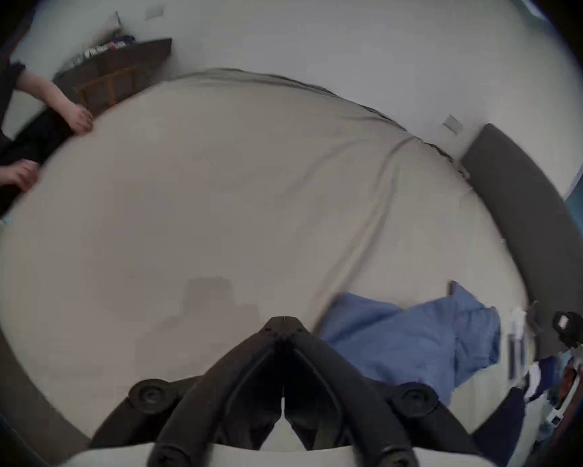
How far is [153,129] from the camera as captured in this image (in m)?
0.371

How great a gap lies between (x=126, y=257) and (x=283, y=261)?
217mm

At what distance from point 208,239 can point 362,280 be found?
22.0 centimetres

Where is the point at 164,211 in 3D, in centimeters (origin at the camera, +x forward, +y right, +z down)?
(24.4, -19.0, -3.3)

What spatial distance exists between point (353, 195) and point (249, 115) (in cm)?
39.2

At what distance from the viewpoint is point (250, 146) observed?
1.255 ft

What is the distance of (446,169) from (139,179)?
1262 millimetres

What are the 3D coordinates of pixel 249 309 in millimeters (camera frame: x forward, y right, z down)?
(202, -48, 87)

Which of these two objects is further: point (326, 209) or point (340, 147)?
point (340, 147)

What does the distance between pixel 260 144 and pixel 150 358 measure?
43.1cm

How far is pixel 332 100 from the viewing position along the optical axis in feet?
2.861

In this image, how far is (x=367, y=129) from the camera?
2.205 ft

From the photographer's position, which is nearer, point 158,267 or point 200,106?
point 158,267

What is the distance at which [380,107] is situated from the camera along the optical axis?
980 millimetres

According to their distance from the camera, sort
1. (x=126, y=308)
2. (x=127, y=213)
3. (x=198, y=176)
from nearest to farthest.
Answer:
(x=126, y=308), (x=127, y=213), (x=198, y=176)

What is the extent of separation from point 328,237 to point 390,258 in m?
0.116

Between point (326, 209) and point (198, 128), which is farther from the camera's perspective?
point (198, 128)

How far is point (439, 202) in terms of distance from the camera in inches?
18.90

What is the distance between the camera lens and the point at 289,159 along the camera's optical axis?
14.98 inches

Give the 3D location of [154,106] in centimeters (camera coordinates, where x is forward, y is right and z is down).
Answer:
(46.5, -48.3, -45.8)

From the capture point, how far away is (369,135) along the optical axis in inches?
24.54

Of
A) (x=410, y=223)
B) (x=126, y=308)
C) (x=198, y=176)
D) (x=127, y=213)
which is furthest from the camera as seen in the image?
(x=410, y=223)

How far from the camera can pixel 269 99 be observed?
0.624m
